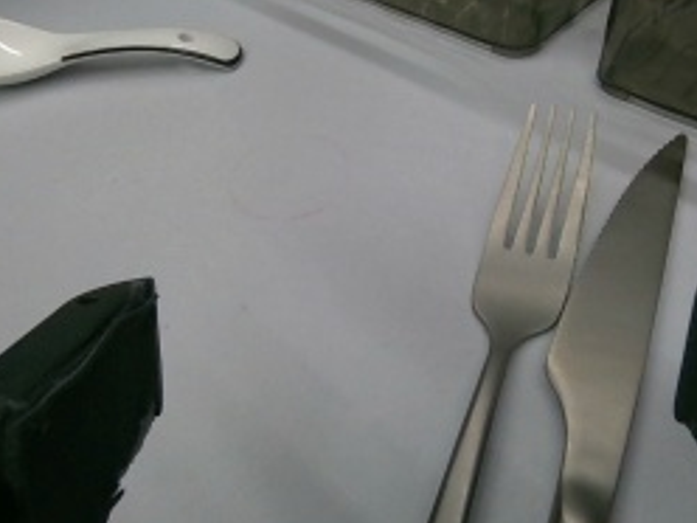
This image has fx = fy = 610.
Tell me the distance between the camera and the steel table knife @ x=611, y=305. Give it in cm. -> approx. 14.8 cm
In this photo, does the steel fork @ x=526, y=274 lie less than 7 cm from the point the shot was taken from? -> no
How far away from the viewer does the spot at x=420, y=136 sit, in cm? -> approx. 19.9 cm
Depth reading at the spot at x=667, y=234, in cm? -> approx. 15.8 cm
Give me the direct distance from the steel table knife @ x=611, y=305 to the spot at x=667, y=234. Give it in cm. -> approx. 2.8 cm
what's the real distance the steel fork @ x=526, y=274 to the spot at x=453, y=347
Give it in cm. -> approx. 2.9 cm
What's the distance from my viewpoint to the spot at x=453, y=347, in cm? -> approx. 14.9 cm
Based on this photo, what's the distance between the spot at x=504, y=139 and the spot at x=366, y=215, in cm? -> approx. 5.2 cm
